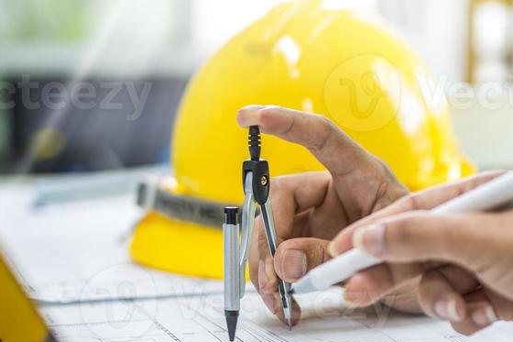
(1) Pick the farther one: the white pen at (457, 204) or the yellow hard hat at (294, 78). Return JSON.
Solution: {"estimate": "yellow hard hat"}
